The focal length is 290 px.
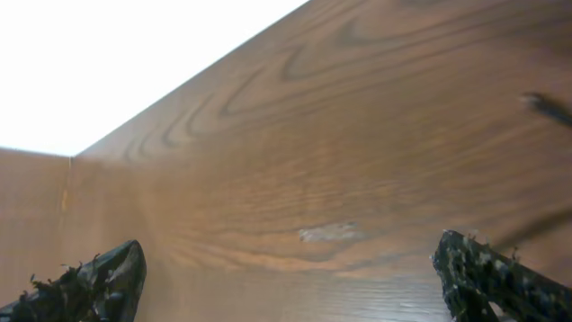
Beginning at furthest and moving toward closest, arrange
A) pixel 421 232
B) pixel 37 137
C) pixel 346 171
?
pixel 37 137 → pixel 346 171 → pixel 421 232

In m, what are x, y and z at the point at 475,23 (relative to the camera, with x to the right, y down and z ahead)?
(0.170, -0.123, 0.260)

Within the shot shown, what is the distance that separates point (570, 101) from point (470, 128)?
0.063m

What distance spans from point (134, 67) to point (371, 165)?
18.27 inches

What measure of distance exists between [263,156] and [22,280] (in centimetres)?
104.7

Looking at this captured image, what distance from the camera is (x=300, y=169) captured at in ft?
1.192

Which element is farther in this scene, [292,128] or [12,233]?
[12,233]

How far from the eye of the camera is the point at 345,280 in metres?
0.303

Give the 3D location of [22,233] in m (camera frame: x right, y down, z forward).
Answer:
(-0.869, 0.238, 0.942)

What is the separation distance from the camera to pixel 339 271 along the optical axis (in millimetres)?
309

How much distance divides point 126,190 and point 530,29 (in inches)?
30.10

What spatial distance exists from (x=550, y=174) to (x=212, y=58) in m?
0.483

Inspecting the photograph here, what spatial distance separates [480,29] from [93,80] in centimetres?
63.6

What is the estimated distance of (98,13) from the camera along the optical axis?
396 millimetres

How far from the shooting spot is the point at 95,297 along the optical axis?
0.070 m

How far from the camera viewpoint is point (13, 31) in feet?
1.404

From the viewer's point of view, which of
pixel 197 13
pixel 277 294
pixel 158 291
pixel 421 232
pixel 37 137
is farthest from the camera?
pixel 37 137

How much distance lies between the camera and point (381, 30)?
0.320 meters

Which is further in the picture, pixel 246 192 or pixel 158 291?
pixel 158 291

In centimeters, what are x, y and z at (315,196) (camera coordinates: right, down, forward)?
(3.4, 4.1, 34.3)

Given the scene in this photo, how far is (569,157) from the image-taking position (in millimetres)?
208

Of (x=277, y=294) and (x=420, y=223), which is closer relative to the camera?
(x=420, y=223)

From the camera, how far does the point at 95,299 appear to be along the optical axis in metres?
0.071
